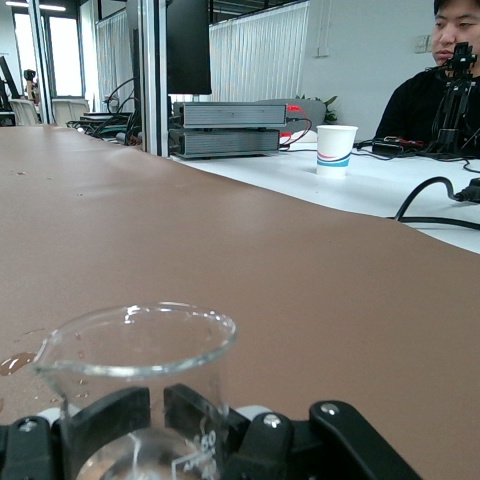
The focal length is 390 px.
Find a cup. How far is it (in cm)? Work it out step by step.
Location: (136, 370)
Edges: (56, 391), (222, 391)
Span in pixels = 222 - 56 = 166 px
Physical span ~ 4.5 cm
Depth = focal length * physical span / span in pixels = 390 * 4.5 / 166 = 10.6 cm
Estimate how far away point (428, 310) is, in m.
0.239
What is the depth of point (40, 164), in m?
0.742
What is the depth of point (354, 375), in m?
0.183
